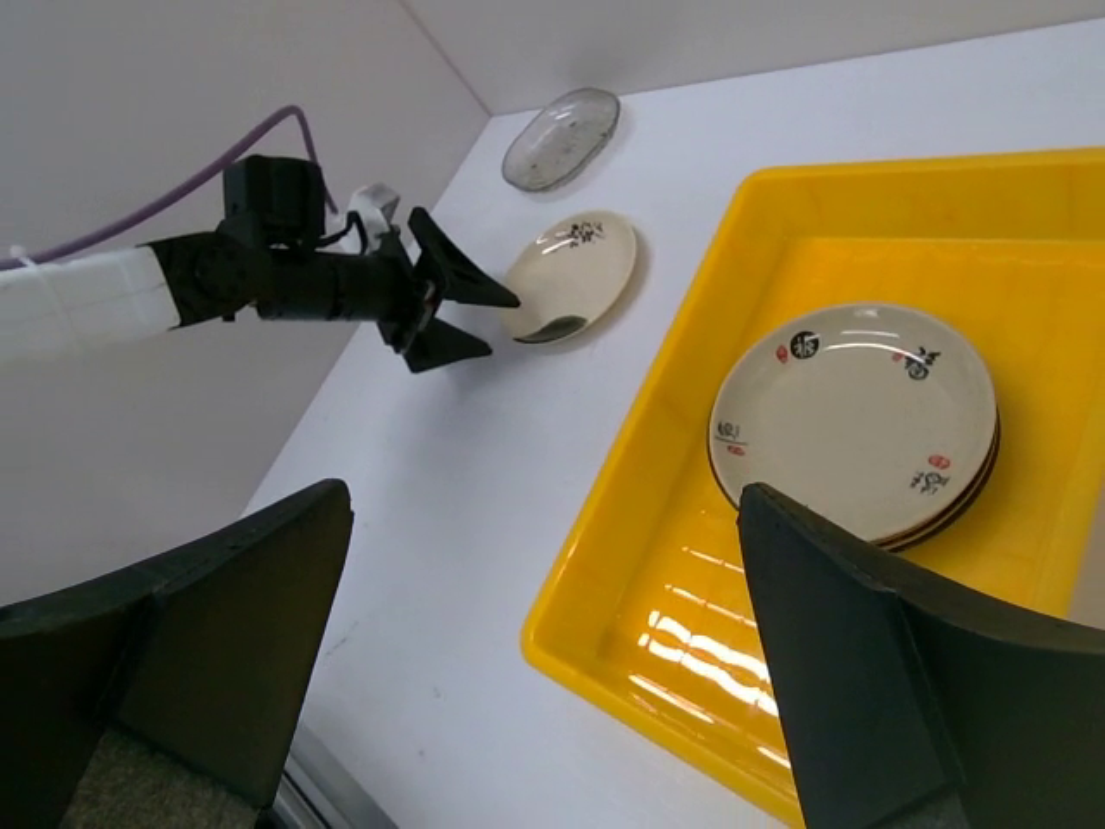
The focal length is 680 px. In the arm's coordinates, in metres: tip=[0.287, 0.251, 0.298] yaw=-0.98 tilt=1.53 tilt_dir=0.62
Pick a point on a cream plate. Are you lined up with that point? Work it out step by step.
Cream plate: pixel (860, 406)
Spot straight below the gripper: (866, 733)
Gap right in the picture ≈ 0.046 m
Gap up in the picture ≈ 0.160 m
Picture right, in the arm's axes = (cos(yaw), sin(yaw)) = (cos(-0.98), sin(-0.98)) = (0.557, -0.830)
Picture up, in the arm's axes = (-sin(yaw), cos(yaw)) = (0.830, 0.557)
Move = gap right × picture right + gap up × picture up = 0.046 × (0.557, -0.830) + 0.160 × (0.830, 0.557) = (0.158, 0.051) m
New position = tip + move = (0.287, 0.251) + (0.158, 0.051) = (0.445, 0.302) m
Length of the move = √(0.158² + 0.051²) = 0.166 m
Lined up (within 0.02 m)? 0.166 ≥ 0.02, so no
